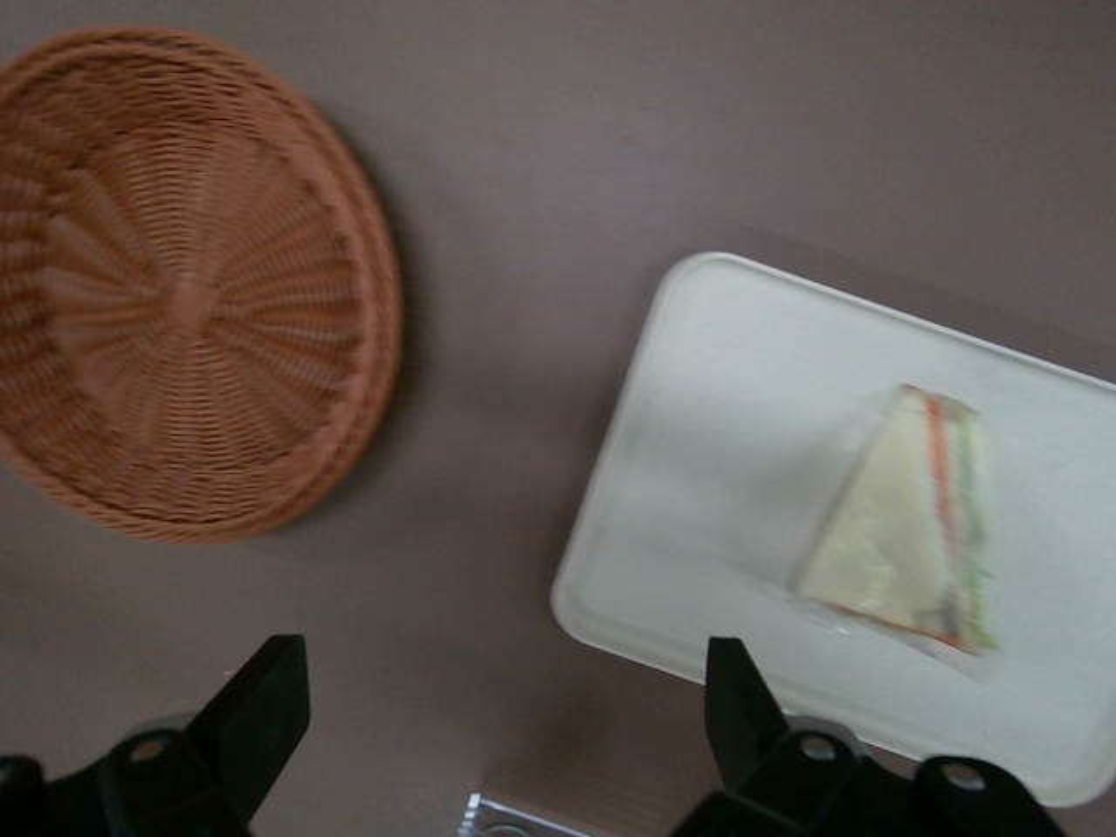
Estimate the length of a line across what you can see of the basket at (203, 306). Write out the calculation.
Physical span ≈ 28.2 cm
Edges: (201, 40), (201, 541)
Span in the image = 541 - 40 = 501 px
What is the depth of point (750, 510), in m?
0.424
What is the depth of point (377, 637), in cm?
47.7
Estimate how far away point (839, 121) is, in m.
0.372
